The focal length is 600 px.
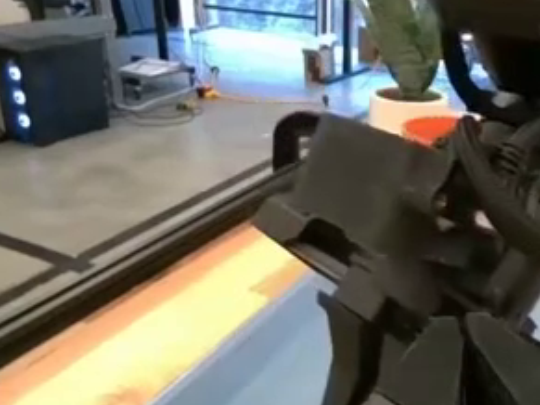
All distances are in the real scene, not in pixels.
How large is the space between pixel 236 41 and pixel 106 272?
4.410m

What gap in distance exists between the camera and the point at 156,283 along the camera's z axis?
475 millimetres

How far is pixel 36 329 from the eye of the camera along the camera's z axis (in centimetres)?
41.1

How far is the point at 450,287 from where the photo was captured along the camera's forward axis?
7.53 inches

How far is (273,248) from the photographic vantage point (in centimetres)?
51.8

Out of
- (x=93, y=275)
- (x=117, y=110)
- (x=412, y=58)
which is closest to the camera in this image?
(x=93, y=275)

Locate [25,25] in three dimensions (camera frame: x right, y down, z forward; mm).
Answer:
(-1109, -824, 3174)

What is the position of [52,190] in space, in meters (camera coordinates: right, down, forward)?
(-0.838, -0.042, 2.647)

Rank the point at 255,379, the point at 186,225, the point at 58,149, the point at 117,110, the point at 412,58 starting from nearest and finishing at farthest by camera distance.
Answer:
1. the point at 255,379
2. the point at 186,225
3. the point at 412,58
4. the point at 58,149
5. the point at 117,110

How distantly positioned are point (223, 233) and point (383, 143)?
38.0cm

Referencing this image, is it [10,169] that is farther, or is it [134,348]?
[10,169]

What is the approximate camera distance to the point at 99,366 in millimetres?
387

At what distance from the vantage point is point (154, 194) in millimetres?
2579

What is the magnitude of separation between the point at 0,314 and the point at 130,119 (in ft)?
10.538

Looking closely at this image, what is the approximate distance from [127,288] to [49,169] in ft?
8.350

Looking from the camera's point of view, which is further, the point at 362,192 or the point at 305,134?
the point at 305,134

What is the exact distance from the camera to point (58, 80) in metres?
3.122

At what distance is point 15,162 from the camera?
294.8cm

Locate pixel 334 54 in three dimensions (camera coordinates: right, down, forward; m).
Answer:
(0.440, -0.970, 4.019)

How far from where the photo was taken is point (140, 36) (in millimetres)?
4133

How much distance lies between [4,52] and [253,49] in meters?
1.990

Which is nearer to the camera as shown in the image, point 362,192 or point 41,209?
point 362,192

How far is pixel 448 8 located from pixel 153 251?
0.359 metres
